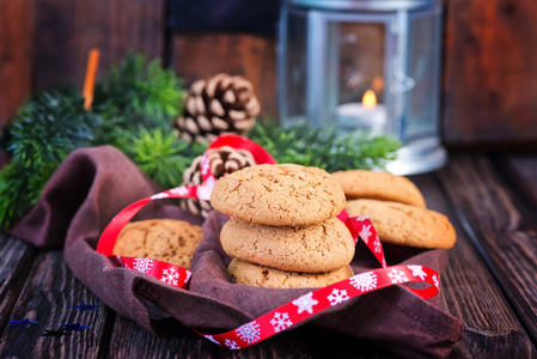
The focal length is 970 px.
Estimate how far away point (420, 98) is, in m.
0.767
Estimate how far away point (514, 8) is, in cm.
81.9
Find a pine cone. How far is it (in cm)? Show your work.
Location: (218, 109)
Edge pixels: (175, 127), (254, 93)
Apparent size = sqrt((254 - 175)^2 + (127 - 93)^2) = 86 px
Real size: about 5.9 cm
Depth = focal length * real size / apparent size = 970 * 5.9 / 86 = 66.5 cm
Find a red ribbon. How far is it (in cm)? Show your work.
Location: (296, 305)
Edge pixels: (107, 226), (437, 293)
Apparent size = sqrt((437 - 107)^2 + (293 - 226)^2) = 337 px
Real size: about 16.6 cm
Depth = focal length * real size / apparent size = 970 * 16.6 / 337 = 47.8 cm
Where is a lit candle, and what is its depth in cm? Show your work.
Location: (362, 115)
Edge pixels: (336, 117), (385, 113)
Apparent size = sqrt((385 - 336)^2 + (117 - 113)^2) = 49 px
Real size: about 3.8 cm
Depth = focal length * real size / apparent size = 970 * 3.8 / 49 = 75.2 cm
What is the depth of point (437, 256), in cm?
54.1
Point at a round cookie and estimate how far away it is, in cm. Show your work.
Location: (279, 195)
Edge pixels: (212, 194), (343, 196)
Apparent size = sqrt((343 - 212)^2 + (196 - 194)^2) = 131 px
Real size: about 6.6 cm
Depth = focal length * real size / apparent size = 970 * 6.6 / 131 = 48.9 cm
